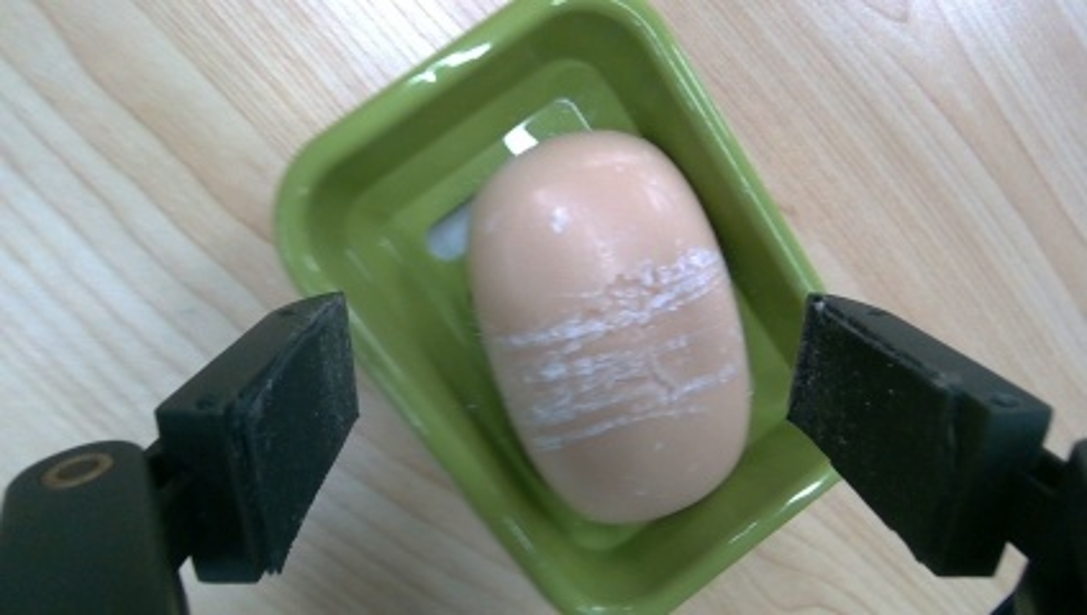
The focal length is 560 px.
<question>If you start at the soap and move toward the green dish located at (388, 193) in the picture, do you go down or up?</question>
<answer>up</answer>
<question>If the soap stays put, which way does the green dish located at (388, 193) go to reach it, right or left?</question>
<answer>right</answer>
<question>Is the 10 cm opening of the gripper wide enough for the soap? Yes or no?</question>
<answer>Yes</answer>
